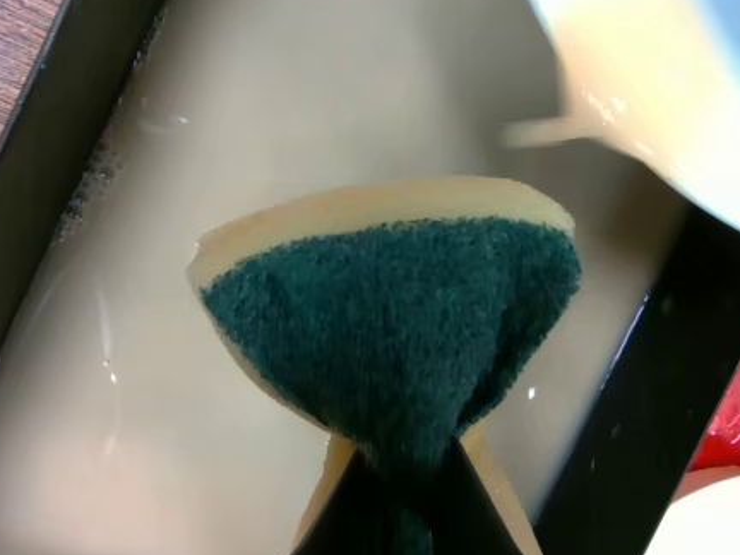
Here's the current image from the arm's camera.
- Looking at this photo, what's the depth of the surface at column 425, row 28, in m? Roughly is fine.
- 0.15 meters
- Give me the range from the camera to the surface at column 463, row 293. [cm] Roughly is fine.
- 8 centimeters
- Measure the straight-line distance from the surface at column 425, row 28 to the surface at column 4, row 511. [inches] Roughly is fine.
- 7 inches
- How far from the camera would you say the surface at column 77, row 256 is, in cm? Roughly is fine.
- 14 centimeters
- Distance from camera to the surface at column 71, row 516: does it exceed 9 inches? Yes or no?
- No
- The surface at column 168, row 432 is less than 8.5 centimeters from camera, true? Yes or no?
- No
